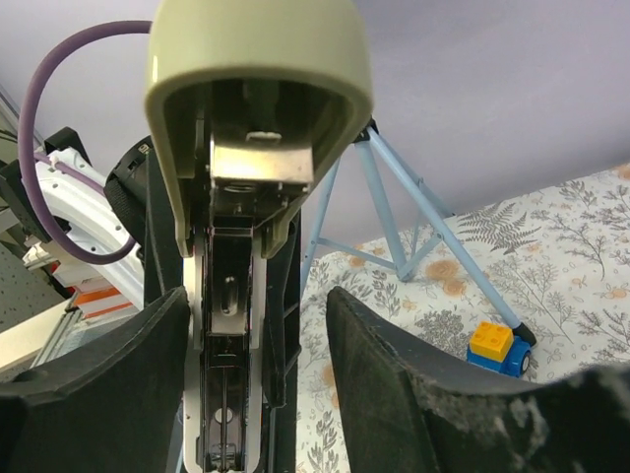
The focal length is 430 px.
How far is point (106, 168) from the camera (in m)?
0.75
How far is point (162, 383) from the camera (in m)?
0.11
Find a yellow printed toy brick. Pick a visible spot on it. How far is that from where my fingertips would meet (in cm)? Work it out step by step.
Where the fingertips would meet: pixel (256, 293), depth ≈ 14.9 cm
Yellow printed toy brick: pixel (490, 340), depth ≈ 44.2 cm
Forward = object depth − fingertip depth = 44.2 − 14.9 = 29.3 cm
Right of the fingertips ≈ 24.3 cm
Down from the fingertips ≈ 8.5 cm
Straight-line distance = √(forward² + right² + down²) = √(29.3² + 24.3² + 8.5²) = 39.0 cm
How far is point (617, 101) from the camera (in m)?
0.63
